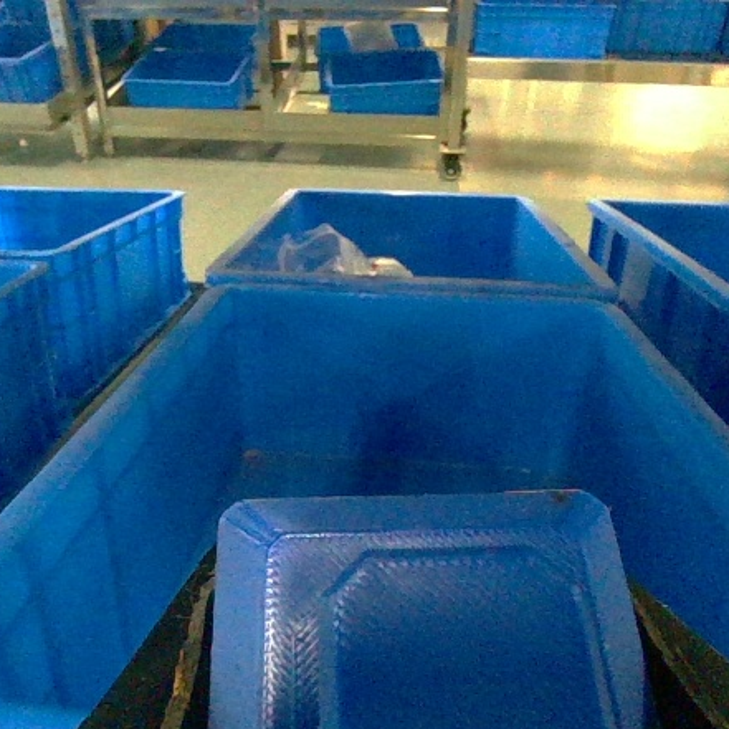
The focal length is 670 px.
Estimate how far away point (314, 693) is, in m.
0.06
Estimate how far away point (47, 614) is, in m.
0.27
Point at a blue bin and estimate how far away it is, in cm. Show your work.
Location: (387, 624)
Edges: (214, 642), (638, 642)
Size in pixels = 638 − 214 = 424 px
Actual size ≈ 4.4 cm
Distance from the camera = focal length × actual size / size in pixels = 670 × 4.4 / 424 = 7.0 cm
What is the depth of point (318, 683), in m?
0.06
